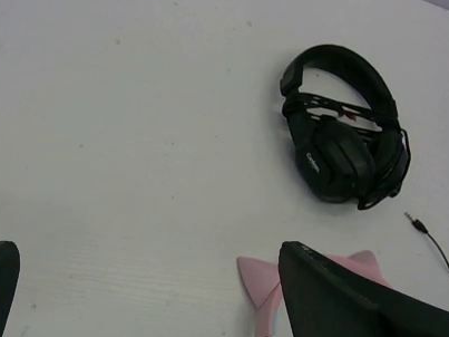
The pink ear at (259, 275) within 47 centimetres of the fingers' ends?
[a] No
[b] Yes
b

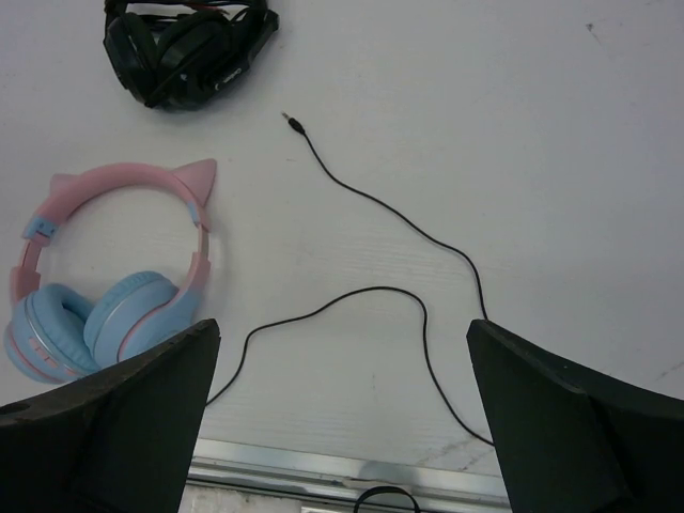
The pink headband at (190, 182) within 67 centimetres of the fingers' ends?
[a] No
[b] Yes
b

